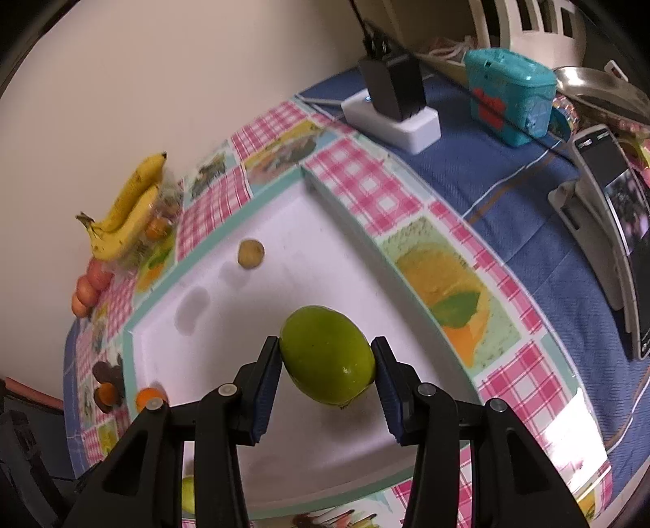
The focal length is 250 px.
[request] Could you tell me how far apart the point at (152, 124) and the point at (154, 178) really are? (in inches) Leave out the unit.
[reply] 5.1
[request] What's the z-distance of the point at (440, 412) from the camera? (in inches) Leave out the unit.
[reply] 2.4
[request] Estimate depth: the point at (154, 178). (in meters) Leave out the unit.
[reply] 0.299
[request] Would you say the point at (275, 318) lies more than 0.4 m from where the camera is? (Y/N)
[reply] N
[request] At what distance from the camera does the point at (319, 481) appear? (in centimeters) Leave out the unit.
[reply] 12.5
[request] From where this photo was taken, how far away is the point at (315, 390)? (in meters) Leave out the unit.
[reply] 0.095
